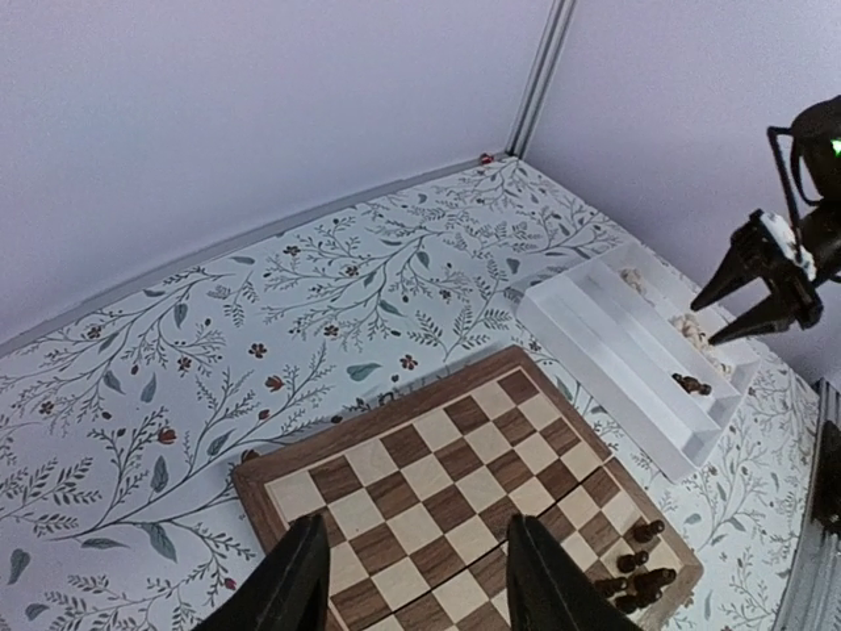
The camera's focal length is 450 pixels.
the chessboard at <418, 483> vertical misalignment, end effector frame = Down by 16.5 cm.
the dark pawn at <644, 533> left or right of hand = Right.
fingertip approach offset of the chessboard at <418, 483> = 16.7 cm.
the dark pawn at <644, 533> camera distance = 30.1 cm.
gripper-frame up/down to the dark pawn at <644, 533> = Down by 20.7 cm.
